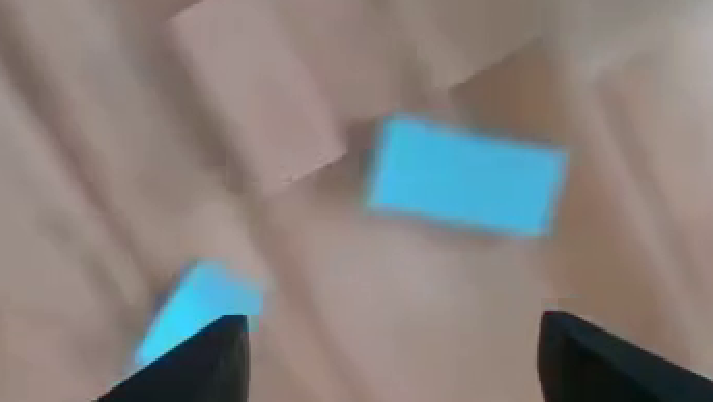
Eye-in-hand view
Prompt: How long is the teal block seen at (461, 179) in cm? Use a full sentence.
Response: The longest visible dimension of the teal block seen at (461, 179) is 6.3cm.

